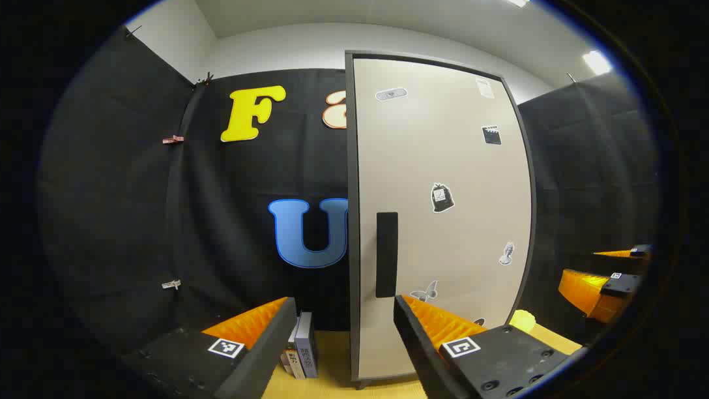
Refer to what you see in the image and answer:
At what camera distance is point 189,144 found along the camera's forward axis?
71.1cm

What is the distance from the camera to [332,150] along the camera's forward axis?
80.8 cm

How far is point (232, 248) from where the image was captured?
2.405 ft

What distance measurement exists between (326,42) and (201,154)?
95.1 centimetres

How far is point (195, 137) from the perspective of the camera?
721 millimetres

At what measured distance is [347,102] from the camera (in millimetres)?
319

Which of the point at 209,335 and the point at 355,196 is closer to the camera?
the point at 209,335

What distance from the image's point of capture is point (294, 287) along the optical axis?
748 mm

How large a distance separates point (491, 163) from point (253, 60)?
3.994ft

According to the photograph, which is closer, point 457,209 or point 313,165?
point 457,209

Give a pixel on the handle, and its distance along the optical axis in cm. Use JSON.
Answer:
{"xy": [387, 254], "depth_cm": 27.6}

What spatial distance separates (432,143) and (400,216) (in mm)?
146

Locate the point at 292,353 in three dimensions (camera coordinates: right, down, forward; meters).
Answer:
(-0.151, 0.449, 0.379)

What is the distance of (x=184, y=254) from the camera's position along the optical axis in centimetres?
67.8

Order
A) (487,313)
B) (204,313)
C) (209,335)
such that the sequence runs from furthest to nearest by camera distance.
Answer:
(204,313)
(487,313)
(209,335)

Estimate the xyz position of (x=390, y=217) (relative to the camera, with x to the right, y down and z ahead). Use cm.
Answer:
(4.9, 2.7, 27.8)

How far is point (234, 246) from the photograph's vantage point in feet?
2.410

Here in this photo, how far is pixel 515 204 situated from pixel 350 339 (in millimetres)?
424

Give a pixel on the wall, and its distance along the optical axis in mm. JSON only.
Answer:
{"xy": [254, 223], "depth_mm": 749}
